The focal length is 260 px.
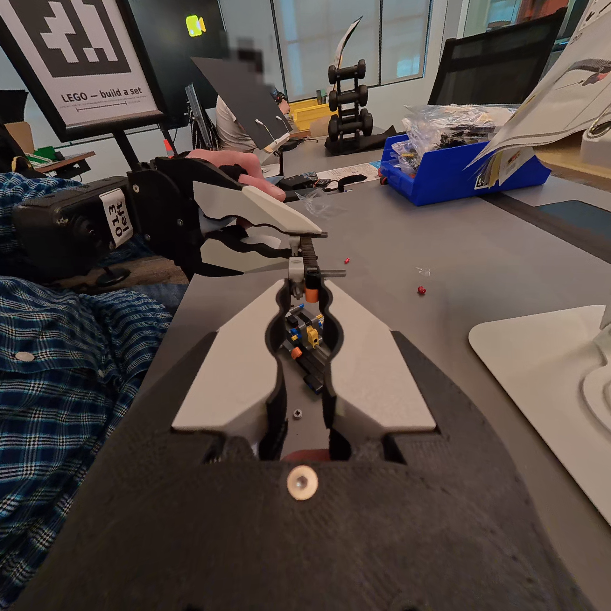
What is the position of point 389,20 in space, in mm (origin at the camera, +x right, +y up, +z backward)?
(1225, 4137, -3717)

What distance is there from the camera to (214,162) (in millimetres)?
223

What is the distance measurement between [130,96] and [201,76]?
10.668 feet

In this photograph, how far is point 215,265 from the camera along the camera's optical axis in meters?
0.224

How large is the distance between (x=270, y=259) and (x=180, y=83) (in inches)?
153.52

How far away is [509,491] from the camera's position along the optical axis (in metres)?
0.052

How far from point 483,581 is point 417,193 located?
1.894ft

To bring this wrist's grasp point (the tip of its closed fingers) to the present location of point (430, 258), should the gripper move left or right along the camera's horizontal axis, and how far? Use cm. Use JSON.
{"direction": "right", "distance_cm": 18.7}

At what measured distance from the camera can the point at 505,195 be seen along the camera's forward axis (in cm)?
51.3

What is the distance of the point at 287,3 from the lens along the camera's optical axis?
3.514 metres

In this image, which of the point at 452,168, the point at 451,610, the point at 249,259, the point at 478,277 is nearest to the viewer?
the point at 451,610

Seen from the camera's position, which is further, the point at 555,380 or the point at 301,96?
the point at 301,96

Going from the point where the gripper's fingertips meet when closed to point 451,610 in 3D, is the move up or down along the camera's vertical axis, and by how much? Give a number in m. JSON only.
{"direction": "down", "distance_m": 0.058}

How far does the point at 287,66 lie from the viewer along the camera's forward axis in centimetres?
392.0

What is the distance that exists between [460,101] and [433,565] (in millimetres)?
1674

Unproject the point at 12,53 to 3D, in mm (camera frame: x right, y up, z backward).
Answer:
(-481, 414, -422)

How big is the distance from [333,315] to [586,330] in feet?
0.981

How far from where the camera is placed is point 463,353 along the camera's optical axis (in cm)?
25.3

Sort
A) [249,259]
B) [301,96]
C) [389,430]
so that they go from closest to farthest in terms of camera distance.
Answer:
1. [389,430]
2. [249,259]
3. [301,96]

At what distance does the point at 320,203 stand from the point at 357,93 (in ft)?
2.450

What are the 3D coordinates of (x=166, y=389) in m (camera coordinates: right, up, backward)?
(-0.039, -0.024, -0.072)

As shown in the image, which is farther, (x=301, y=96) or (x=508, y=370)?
(x=301, y=96)

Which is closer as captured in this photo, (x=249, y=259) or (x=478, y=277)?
(x=249, y=259)

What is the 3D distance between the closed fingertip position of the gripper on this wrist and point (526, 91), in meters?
1.428

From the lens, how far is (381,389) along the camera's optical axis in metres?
0.072

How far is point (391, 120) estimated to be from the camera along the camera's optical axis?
4394mm

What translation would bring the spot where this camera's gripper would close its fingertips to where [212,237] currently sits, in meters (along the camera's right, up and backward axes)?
(-0.077, 0.041, -0.058)
